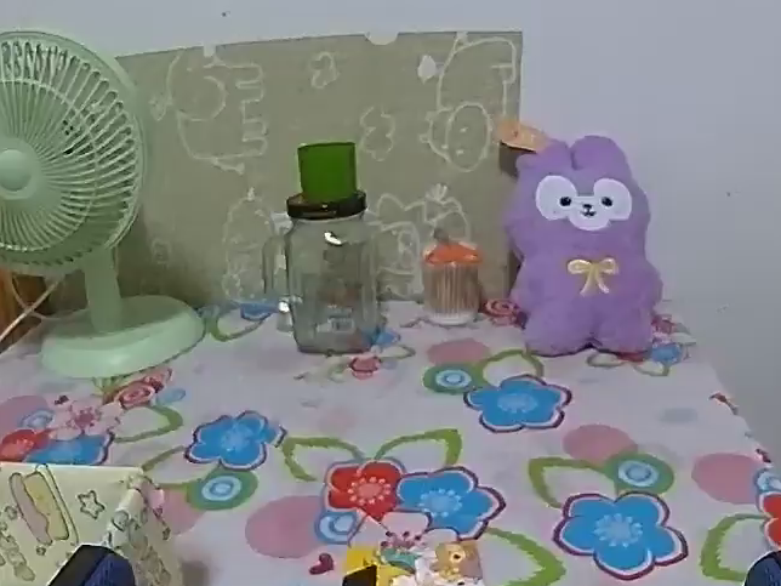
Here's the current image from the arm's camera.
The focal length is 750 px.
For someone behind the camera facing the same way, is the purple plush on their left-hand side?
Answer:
no
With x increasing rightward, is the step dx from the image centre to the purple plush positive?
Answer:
yes
